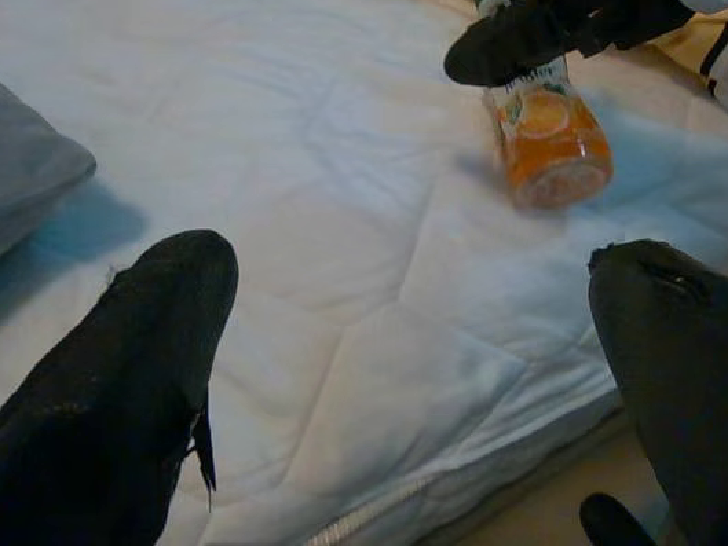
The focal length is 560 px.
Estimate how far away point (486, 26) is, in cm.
28.2
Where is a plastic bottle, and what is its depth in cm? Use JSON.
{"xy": [555, 146], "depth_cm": 29.1}
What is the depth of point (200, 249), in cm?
9.0
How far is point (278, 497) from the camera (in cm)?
27.7
